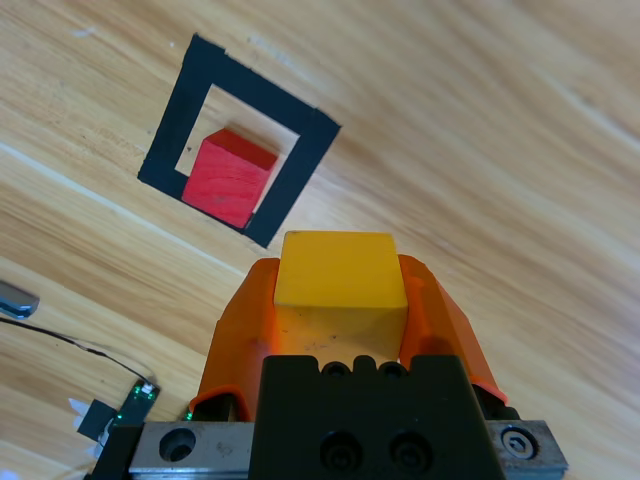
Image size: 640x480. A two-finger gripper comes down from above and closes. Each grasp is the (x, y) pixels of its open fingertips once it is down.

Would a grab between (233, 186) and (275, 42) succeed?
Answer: No

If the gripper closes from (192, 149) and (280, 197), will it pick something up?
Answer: Yes

